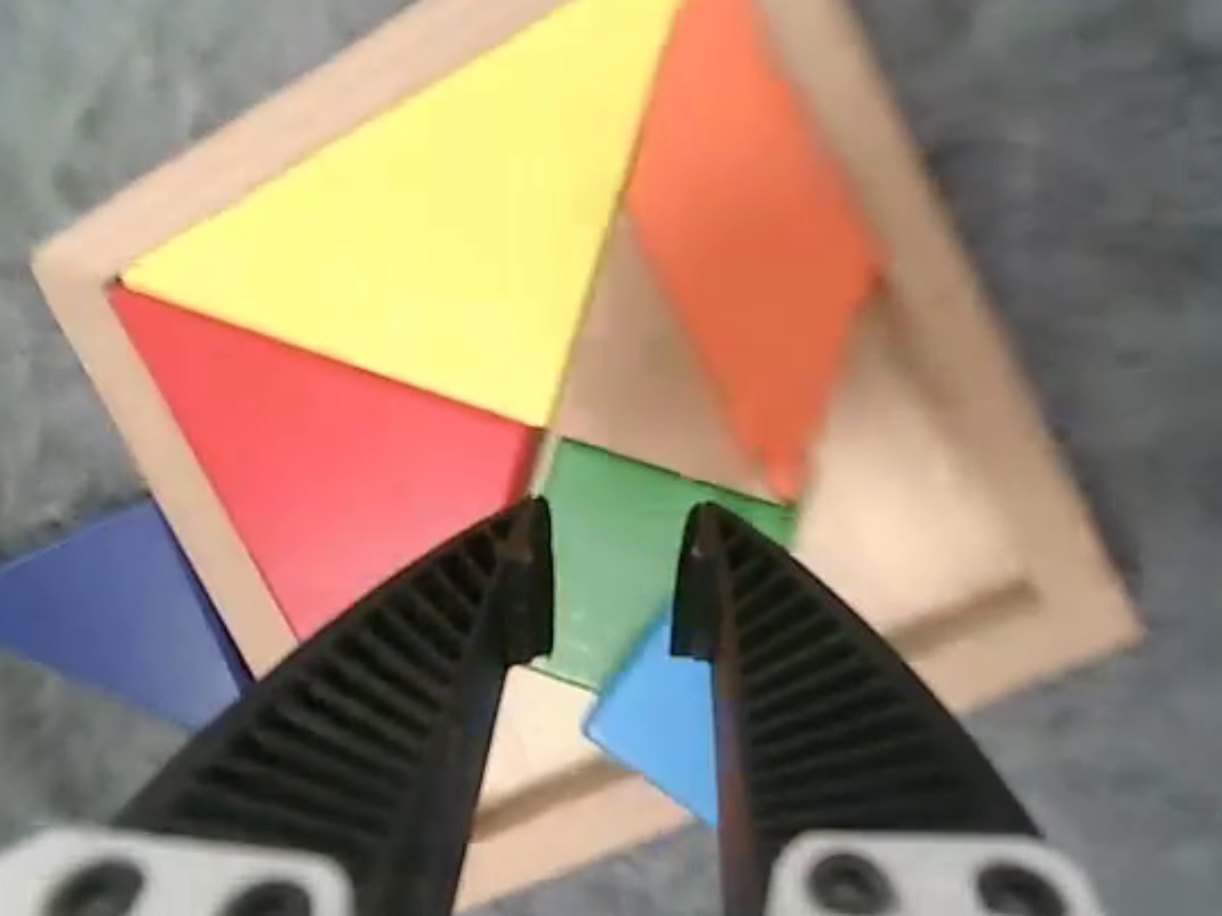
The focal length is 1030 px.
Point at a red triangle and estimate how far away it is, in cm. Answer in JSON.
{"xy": [343, 468], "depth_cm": 16.2}
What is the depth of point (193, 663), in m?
0.170
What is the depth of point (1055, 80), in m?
0.140
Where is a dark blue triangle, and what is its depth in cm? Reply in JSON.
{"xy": [105, 604], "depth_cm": 17.3}
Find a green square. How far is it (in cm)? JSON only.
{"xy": [620, 509], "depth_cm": 15.6}
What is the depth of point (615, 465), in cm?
15.5
